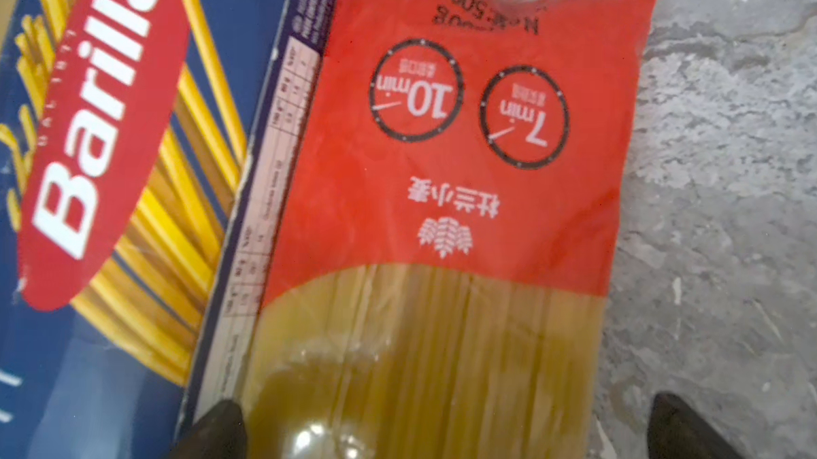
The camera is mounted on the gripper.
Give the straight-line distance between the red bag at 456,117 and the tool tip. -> Estimated at 59 millimeters.
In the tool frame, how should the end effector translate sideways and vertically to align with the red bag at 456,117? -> Move the gripper 5 millimeters right and 53 millimeters up.
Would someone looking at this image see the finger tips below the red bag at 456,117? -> Yes.
